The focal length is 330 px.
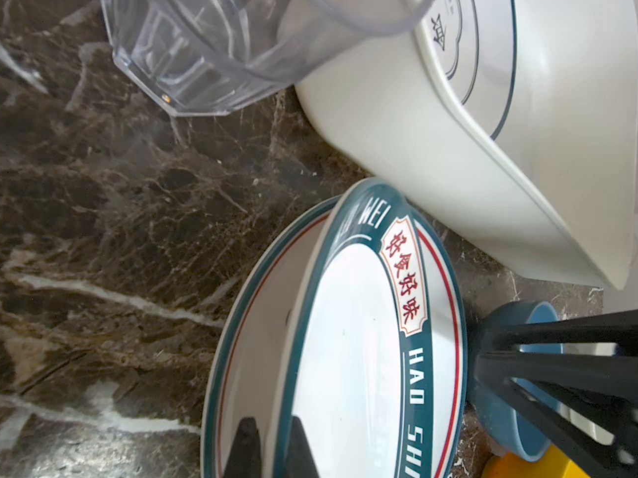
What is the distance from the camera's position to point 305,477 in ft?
0.23

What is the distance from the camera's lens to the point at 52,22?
0.339 ft

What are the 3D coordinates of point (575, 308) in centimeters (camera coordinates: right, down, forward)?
(36.0, 9.4, 53.8)

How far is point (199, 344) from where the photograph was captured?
138 millimetres

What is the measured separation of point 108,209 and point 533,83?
0.45 metres

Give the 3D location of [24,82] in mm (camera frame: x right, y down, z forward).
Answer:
(-97, -49, 97)

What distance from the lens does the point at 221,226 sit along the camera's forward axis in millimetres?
147

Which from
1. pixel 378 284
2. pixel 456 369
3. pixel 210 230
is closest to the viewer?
pixel 210 230

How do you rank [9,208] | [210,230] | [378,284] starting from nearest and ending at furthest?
[9,208]
[210,230]
[378,284]

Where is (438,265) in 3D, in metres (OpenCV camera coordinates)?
(0.076, 0.017, 0.233)

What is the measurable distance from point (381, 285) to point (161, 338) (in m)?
0.12

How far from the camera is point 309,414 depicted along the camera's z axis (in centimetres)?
13.8

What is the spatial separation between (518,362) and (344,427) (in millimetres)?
103

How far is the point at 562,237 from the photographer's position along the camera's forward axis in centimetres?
23.2

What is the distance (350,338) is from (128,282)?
0.11m

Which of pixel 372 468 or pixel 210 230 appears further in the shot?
pixel 372 468

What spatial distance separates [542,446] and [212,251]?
313mm

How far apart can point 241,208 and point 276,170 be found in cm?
2.8

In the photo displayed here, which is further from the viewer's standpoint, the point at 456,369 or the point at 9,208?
the point at 456,369

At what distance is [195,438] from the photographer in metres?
0.14

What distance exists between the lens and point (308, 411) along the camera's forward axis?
0.14m

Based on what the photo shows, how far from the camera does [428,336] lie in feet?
0.78

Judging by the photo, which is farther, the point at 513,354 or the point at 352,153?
the point at 513,354
